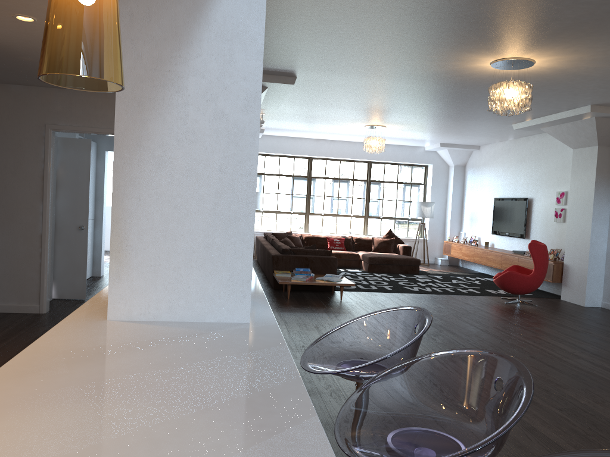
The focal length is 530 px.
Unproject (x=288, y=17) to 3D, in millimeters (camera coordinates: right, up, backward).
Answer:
(-147, 1826, -4568)

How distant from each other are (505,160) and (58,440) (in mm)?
11636

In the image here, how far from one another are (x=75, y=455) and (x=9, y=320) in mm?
5166

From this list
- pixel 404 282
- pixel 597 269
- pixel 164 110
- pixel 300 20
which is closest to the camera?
pixel 164 110

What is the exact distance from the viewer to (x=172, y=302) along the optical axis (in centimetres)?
227

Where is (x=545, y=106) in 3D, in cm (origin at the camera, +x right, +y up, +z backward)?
(349, 177, -766)

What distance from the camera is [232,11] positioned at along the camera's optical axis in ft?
7.33

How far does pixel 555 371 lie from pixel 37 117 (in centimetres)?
586

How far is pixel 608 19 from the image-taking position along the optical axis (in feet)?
13.8

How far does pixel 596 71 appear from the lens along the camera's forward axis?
225 inches

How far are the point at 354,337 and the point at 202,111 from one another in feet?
3.79

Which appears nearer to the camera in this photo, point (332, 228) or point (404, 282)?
point (404, 282)

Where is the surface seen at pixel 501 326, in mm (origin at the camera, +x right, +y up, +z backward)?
(2436, -1220, -6537)

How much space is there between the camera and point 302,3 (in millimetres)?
4234

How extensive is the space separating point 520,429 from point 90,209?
23.0 feet

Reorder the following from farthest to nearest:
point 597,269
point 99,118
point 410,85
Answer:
point 597,269 → point 410,85 → point 99,118

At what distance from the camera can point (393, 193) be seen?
1384 centimetres

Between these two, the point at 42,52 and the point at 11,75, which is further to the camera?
the point at 11,75

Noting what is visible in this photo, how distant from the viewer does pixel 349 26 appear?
471 centimetres

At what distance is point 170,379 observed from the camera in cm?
155

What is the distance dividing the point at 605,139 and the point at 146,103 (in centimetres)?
801

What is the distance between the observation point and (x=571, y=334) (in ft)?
20.7

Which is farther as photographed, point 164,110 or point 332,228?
point 332,228
